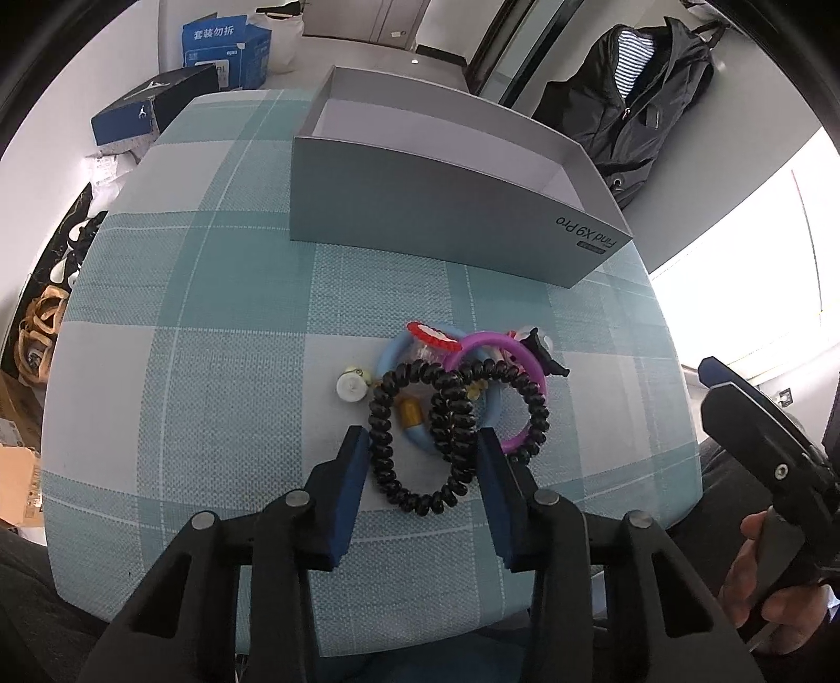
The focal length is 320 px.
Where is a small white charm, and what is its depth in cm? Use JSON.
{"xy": [351, 388], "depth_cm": 12.5}
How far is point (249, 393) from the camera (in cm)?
11.8
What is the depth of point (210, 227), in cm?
13.5
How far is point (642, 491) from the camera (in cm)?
16.3
